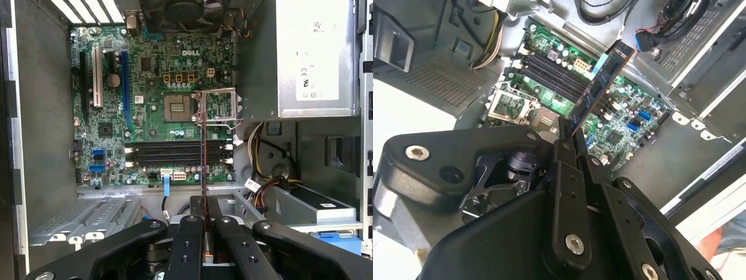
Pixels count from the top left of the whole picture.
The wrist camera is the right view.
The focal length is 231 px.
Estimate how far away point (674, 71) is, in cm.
21.6
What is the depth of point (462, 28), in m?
0.32
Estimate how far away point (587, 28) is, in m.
0.31
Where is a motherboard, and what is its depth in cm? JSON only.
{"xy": [617, 128], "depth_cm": 37.2}
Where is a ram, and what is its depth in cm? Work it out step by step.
Location: (601, 79)
Edge pixels: (571, 122), (627, 45)
Size in the image = sqrt((627 - 571)^2 + (122 - 45)^2) = 95 px
Real size ≈ 5.7 cm
Distance = focal length * real size / size in the image = 231 * 5.7 / 95 = 13.9 cm
